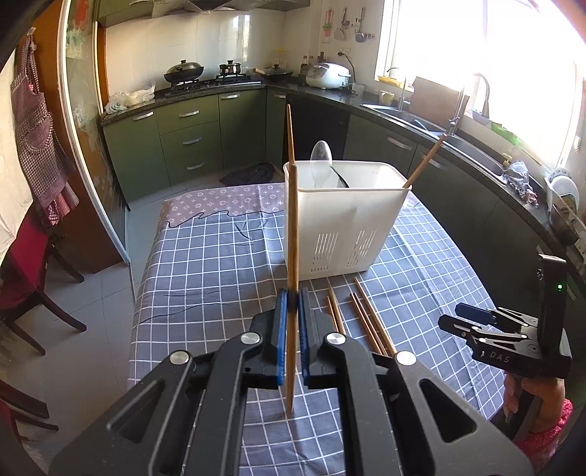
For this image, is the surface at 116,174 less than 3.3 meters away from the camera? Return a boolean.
True
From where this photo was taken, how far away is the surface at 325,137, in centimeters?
123.1 centimeters.
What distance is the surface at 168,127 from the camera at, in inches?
50.7 inches.
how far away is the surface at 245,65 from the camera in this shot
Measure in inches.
65.6 inches.
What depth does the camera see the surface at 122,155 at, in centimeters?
119.0 centimeters.
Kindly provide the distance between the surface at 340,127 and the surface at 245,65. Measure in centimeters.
140.8 centimeters.
